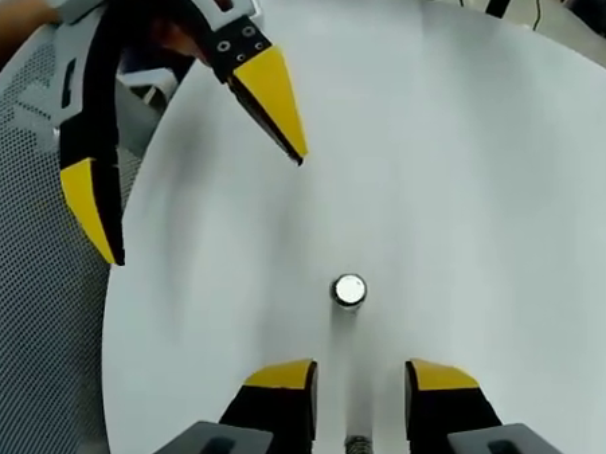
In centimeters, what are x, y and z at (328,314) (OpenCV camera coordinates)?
(1.4, 5.1, 16.0)

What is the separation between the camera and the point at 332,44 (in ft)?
0.827

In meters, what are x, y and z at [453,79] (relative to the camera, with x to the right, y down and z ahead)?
(0.138, -0.146, 0.221)

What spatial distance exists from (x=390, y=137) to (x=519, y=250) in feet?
0.417

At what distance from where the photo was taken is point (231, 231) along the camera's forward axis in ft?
0.614

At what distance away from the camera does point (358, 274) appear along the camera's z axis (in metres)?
0.167

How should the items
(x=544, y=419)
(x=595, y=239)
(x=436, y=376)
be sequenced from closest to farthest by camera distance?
1. (x=436, y=376)
2. (x=544, y=419)
3. (x=595, y=239)

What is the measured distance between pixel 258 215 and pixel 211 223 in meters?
0.034

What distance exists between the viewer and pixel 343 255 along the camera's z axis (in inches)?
6.77

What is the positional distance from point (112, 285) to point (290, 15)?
0.347 m

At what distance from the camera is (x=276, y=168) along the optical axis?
0.200 metres

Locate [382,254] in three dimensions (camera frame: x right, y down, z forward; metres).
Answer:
(0.048, 0.017, 0.169)

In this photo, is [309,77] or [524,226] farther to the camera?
[309,77]

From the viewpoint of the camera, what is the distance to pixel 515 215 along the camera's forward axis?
0.167 m

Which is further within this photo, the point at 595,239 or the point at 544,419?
the point at 595,239

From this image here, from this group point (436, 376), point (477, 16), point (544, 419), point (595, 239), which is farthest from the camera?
point (477, 16)

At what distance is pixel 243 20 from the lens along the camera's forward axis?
10.1cm

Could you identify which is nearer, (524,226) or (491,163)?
(524,226)

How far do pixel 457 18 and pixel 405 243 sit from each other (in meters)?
0.345

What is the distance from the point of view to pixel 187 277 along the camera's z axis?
17.9cm

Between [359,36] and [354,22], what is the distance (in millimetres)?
38

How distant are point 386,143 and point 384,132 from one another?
0.011 m

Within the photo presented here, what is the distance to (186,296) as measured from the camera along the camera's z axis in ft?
0.573
